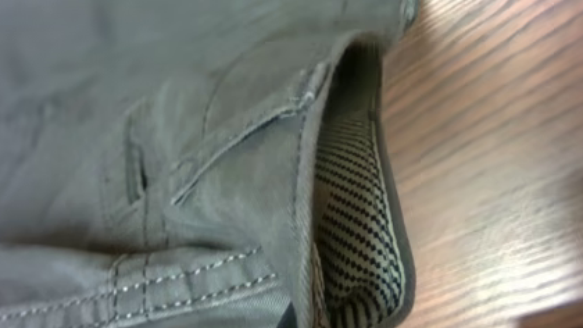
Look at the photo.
Query: Could you estimate how far the point at (442, 293) is from the camera?
Result: 11.7 inches
Query: Which is farther from the spot the photo was taken from, the point at (554, 54) or the point at (135, 86)?
Result: the point at (135, 86)
Query: Tell me how far into the scene the point at (464, 164) sits, measured from the camera.
Result: 10.4 inches
Query: How far is the point at (492, 288) from me, looking through this camera?
Result: 11.0 inches
Query: Determine the distance from the point at (492, 288) to the point at (393, 145).
Result: 4.4 inches
